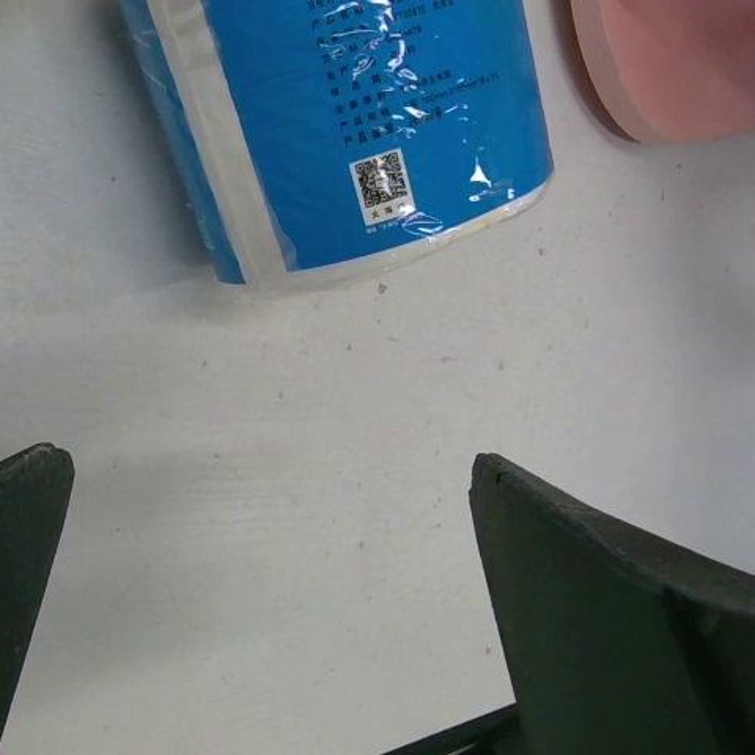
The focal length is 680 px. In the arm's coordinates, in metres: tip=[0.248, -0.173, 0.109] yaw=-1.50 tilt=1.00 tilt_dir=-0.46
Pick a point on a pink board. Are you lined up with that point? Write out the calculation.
Pink board: pixel (708, 69)
Where the gripper would land if it went straight down: (96, 417)
Error right in the picture ≈ 0.361 m
Error up in the picture ≈ 0.186 m
Picture right, in the arm's axes = (cos(yaw), sin(yaw)) = (cos(-1.50), sin(-1.50)) = (0.071, -0.997)
Picture up, in the arm's axes = (-sin(yaw), cos(yaw)) = (0.997, 0.071)
Move = error right * picture right + error up * picture up = 0.361 * (0.071, -0.997) + 0.186 * (0.997, 0.071) = (0.211, -0.347) m
Goal = tip + move = (0.248, -0.173) + (0.211, -0.347) = (0.459, -0.520) m
Length of the move = sqrt(0.211^2 + (-0.347)^2) = 0.406 m
Lined up (within 0.02 m)? 0.406 >= 0.02, so no
